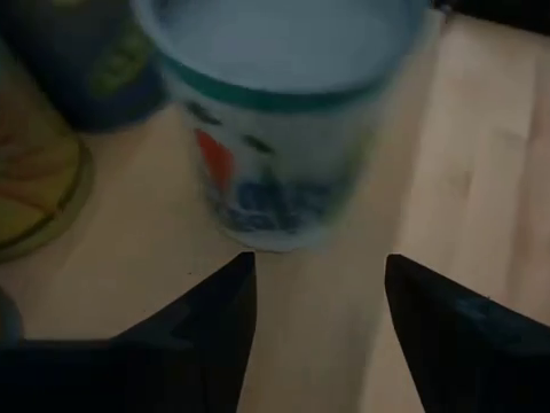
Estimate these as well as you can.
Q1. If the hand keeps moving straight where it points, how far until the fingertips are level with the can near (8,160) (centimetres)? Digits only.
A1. 1

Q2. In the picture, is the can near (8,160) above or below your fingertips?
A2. above

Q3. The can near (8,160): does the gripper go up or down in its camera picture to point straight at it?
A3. up

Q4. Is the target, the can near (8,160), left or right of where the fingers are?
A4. left

